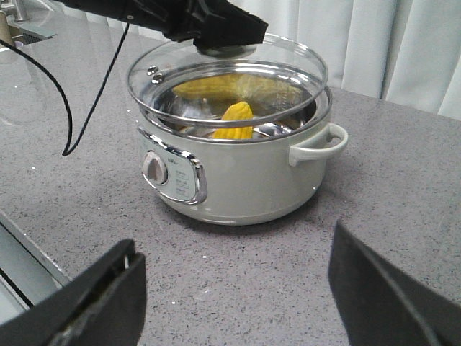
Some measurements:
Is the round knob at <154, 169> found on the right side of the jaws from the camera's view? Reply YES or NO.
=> NO
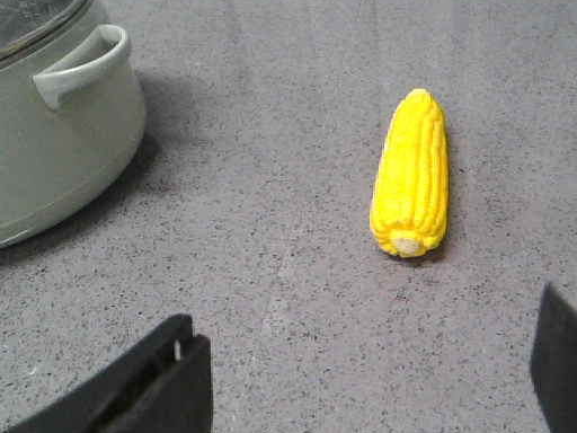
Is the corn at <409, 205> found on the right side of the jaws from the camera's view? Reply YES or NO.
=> YES
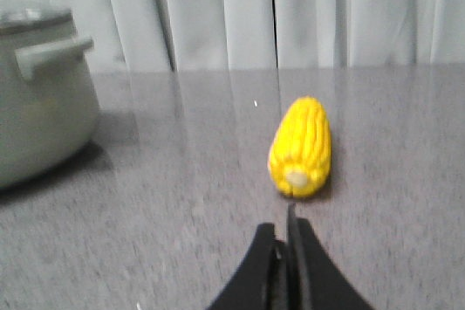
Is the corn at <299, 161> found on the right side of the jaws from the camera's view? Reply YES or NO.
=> YES
